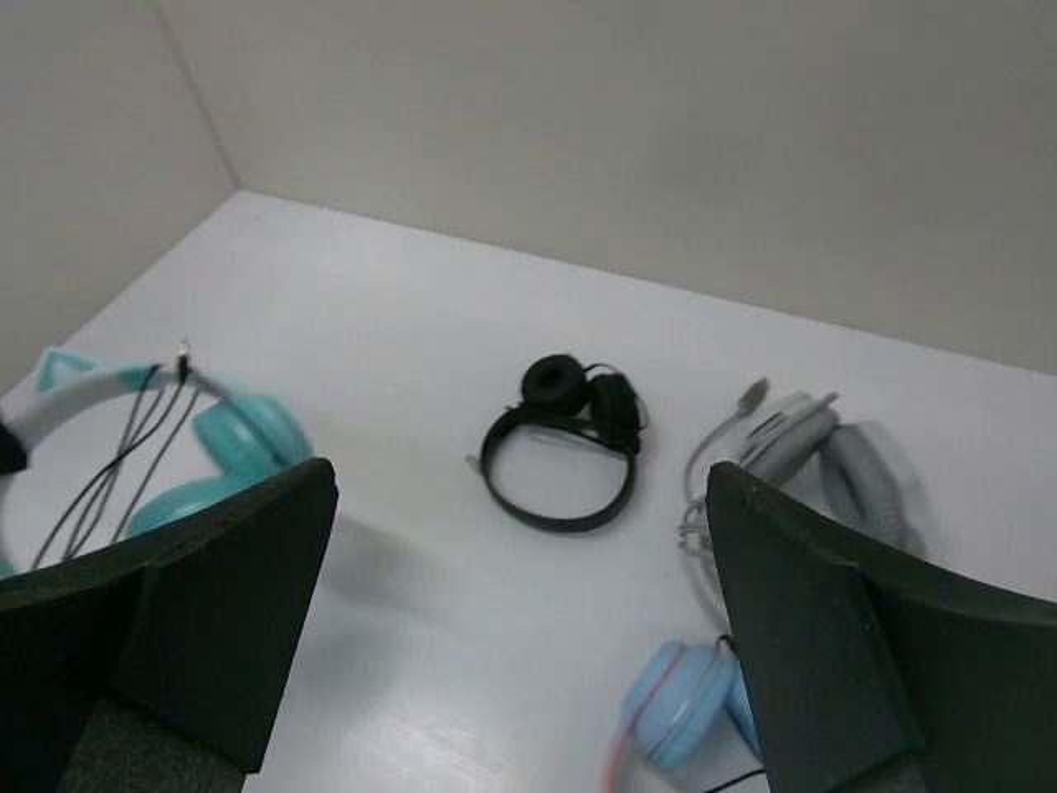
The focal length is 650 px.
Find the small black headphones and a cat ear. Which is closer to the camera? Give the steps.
Small black headphones: pixel (555, 387), depth ≈ 62.6 cm
Cat ear: pixel (60, 364), depth ≈ 46.5 cm
Depths: 46.5 < 62.6
Closer to the camera: cat ear
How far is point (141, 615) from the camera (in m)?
0.079
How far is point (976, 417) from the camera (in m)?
0.637
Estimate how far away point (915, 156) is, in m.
0.551
